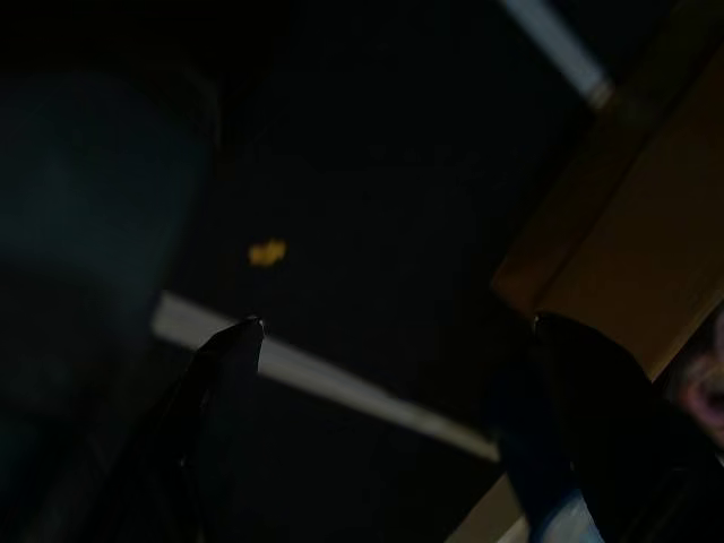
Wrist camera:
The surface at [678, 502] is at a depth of 6.2 cm.
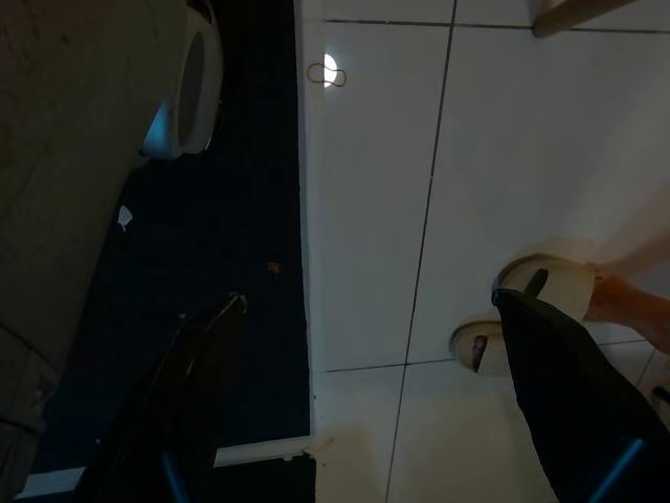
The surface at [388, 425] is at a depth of 87.2 cm.
